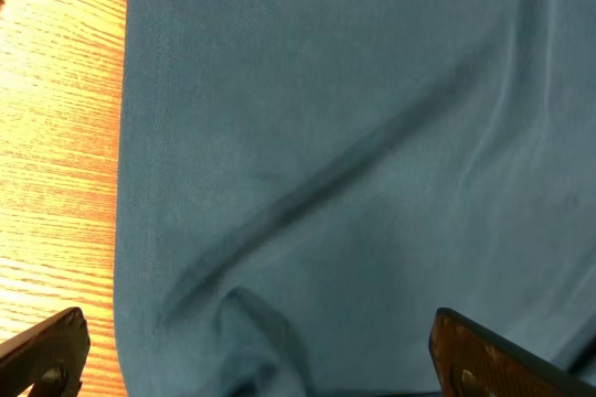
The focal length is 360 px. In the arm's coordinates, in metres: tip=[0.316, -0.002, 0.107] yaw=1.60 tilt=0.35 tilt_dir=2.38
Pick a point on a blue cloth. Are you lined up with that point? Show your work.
Blue cloth: pixel (368, 148)
Where the gripper would land: (208, 213)
Offset right in the image ≈ 0.100 m
Offset up in the image ≈ 0.038 m
Image right, in the arm's axes = (cos(yaw), sin(yaw)) = (cos(1.60), sin(1.60)) = (-0.029, 1.000)
Image up, in the arm's axes = (-sin(yaw), cos(yaw)) = (-1.000, -0.029)
Move = offset right × image right + offset up × image up = 0.100 × (-0.029, 1.000) + 0.038 × (-1.000, -0.029) = (-0.041, 0.099) m
Goal = tip + move = (0.316, -0.002) + (-0.041, 0.099) = (0.275, 0.097) m
Length of the move = √((-0.041)² + 0.099²) = 0.107 m
Lined up (within 0.02 m)? 0.107 ≥ 0.02, so no
